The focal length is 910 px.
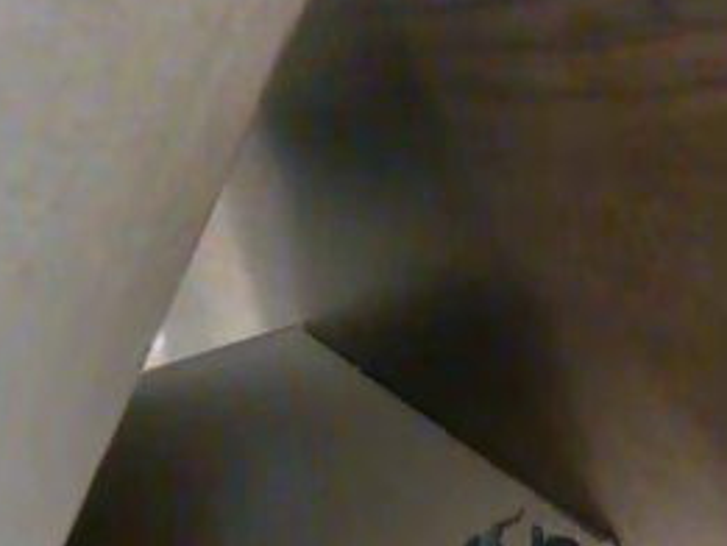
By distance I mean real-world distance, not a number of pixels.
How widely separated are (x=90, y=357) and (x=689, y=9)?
0.08 metres

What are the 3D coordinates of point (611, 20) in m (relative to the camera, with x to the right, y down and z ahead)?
(0.030, -0.031, 0.107)

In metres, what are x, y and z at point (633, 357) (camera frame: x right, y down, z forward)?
(0.038, 0.012, 0.123)

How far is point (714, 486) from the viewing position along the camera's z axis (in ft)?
0.37

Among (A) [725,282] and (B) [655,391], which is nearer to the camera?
(A) [725,282]

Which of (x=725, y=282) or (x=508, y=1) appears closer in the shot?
(x=725, y=282)

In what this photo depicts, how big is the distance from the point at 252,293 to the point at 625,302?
0.28 m

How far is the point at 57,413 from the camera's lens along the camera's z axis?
107mm

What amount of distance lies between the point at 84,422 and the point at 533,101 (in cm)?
7.2

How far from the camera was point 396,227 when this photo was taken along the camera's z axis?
0.662 feet

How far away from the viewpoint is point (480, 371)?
0.18 m

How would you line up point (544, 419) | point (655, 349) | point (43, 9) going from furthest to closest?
point (544, 419), point (655, 349), point (43, 9)

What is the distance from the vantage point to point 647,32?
10.1 cm

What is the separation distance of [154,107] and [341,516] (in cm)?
9.9

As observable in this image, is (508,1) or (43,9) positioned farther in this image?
(508,1)

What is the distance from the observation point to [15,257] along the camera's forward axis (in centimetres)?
10.0

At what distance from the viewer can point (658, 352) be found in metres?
0.12

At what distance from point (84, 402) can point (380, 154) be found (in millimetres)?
105

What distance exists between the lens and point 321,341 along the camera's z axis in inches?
11.67

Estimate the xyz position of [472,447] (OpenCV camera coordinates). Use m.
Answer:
(0.024, 0.037, 0.194)

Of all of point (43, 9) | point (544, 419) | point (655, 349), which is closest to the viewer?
point (43, 9)

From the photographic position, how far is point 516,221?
14.6 centimetres
